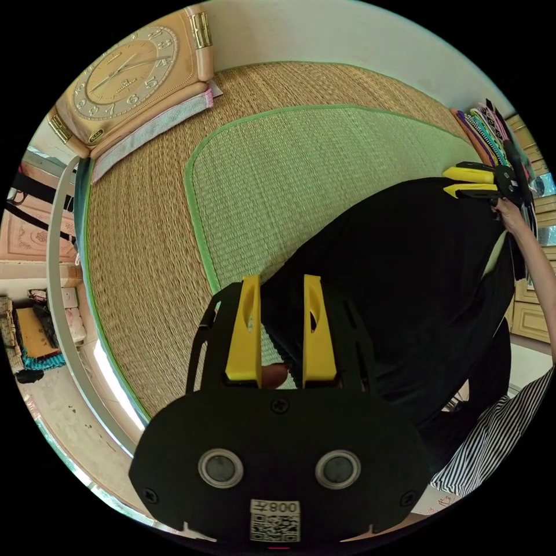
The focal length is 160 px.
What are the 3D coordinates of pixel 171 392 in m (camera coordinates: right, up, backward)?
(-0.201, -0.205, -0.219)

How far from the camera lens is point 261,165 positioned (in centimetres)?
21.0

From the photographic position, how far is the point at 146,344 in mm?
214

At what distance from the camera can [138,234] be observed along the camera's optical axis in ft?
0.679

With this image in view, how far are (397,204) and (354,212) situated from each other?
91mm

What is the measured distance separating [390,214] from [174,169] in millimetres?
373

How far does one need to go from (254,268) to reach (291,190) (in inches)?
4.94

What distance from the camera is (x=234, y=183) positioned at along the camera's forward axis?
210 mm

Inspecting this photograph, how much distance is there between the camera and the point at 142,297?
211 mm

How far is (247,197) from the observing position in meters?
0.212

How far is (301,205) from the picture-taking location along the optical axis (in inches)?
8.47

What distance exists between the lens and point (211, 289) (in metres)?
0.215

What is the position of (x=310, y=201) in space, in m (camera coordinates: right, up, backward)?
(0.044, 0.117, -0.215)

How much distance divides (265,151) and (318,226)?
0.151 metres

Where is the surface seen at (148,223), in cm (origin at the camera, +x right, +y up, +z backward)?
(-21.9, 9.9, -20.7)

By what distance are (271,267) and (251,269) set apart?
2.8cm

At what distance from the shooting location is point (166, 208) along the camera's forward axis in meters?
0.208

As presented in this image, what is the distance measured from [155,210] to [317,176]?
26.7cm
